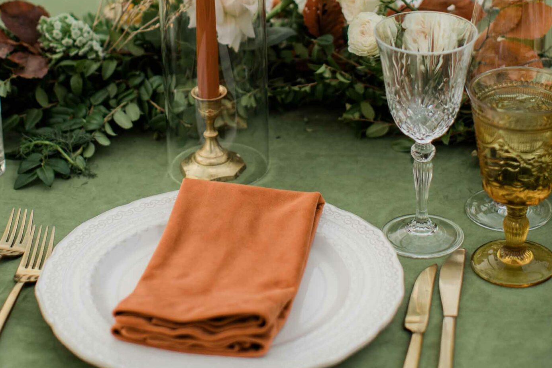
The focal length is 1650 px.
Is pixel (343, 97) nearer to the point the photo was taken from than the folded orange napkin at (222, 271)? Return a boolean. false
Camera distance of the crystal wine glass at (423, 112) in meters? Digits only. 1.37
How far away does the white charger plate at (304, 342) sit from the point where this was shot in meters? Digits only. 1.28
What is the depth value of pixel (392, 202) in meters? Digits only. 1.47
